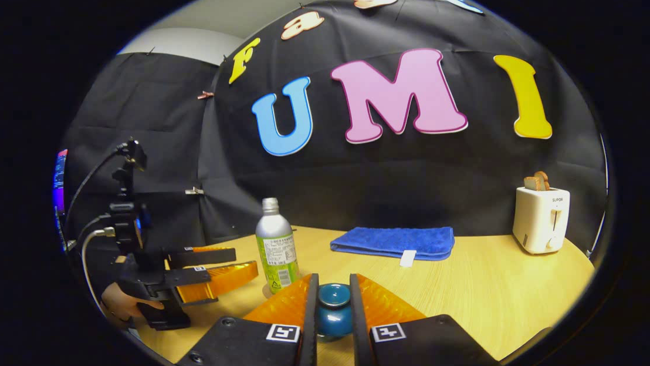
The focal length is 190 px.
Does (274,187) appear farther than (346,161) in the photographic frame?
Yes

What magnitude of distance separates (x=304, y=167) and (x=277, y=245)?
49.2 cm

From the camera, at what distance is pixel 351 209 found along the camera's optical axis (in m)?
0.664

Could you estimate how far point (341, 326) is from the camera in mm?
81

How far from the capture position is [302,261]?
46.8 cm

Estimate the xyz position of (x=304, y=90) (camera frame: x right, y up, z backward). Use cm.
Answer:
(-8.7, 42.2, -66.8)

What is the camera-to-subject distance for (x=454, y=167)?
43.2cm

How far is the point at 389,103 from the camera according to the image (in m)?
0.494

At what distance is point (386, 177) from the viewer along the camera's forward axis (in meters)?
0.562

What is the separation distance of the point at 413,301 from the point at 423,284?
0.058 meters

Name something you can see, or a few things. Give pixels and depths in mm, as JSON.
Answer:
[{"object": "blue teacup lid", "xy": [334, 304], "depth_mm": 93}]

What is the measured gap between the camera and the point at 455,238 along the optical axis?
0.452 m

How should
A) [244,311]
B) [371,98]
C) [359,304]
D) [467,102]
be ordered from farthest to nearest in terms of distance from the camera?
[371,98] > [467,102] > [244,311] > [359,304]

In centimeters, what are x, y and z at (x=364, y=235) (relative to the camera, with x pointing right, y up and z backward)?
(12.4, -19.1, -57.1)

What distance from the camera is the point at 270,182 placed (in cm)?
86.7

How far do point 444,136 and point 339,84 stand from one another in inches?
15.72

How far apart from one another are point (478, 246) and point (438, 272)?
0.189m
